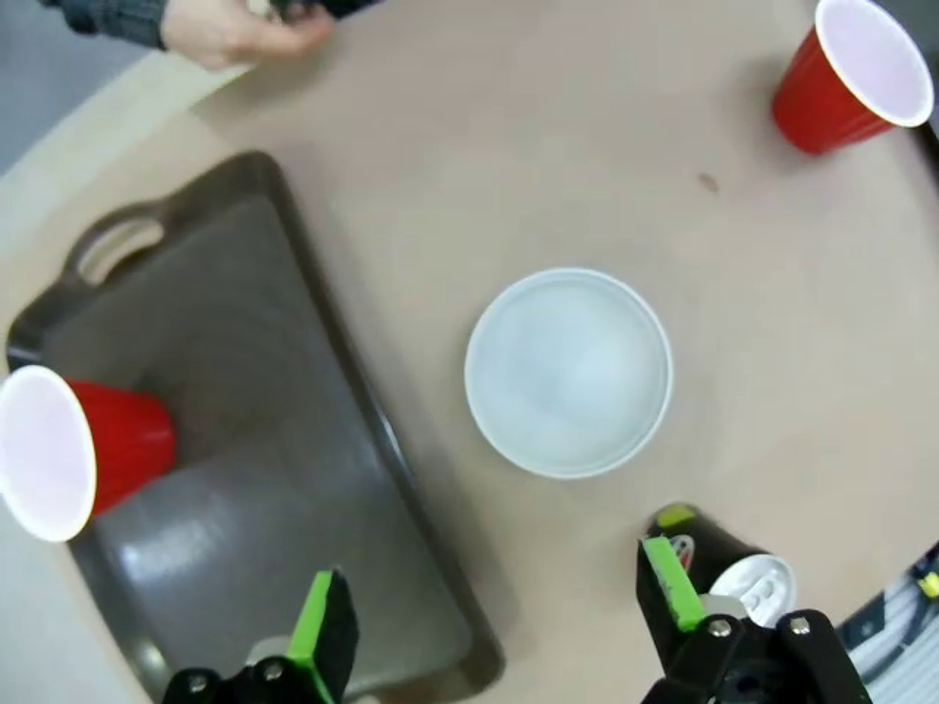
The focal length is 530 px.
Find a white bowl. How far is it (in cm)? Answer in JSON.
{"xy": [568, 355], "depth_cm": 32.3}
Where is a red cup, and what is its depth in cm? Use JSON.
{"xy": [856, 84], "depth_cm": 21.7}
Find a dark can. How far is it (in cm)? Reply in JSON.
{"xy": [722, 565], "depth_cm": 21.7}
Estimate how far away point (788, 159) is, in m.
0.323
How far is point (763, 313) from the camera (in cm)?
32.1
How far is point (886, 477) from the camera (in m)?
0.313
